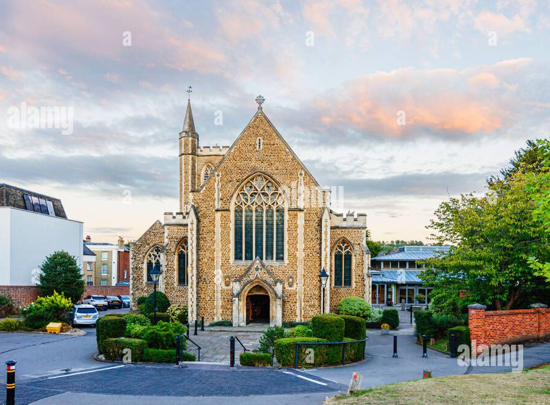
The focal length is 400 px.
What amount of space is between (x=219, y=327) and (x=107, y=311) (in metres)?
17.2

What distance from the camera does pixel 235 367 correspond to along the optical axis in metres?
13.6

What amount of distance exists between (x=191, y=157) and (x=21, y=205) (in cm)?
1385

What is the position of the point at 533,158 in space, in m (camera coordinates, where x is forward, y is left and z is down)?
(32.61, -22.21, -3.75)

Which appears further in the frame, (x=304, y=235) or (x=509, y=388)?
(x=304, y=235)

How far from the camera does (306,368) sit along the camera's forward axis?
13652 mm

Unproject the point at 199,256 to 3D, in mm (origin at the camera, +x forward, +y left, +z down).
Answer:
(27449, 5044, 3697)

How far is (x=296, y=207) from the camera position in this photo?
89.1ft

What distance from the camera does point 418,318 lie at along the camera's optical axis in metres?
18.4

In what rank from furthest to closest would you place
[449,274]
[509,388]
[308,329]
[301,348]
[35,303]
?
1. [35,303]
2. [449,274]
3. [308,329]
4. [301,348]
5. [509,388]

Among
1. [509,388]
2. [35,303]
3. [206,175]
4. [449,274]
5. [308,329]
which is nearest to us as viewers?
[509,388]

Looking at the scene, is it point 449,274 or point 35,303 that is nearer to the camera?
point 449,274

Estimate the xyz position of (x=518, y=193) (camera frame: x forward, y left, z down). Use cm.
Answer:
(1748, -1120, -41)

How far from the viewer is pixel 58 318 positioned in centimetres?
2460

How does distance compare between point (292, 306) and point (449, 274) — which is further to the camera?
point (292, 306)

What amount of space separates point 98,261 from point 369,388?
192 feet

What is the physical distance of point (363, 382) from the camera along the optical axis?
1148 centimetres

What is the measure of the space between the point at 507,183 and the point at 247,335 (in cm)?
1646

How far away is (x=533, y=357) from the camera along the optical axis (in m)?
13.6

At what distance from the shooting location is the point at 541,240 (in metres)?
16.5

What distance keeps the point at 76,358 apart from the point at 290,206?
51.0 ft

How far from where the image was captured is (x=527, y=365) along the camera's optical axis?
1246cm

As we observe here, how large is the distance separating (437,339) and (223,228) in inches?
605
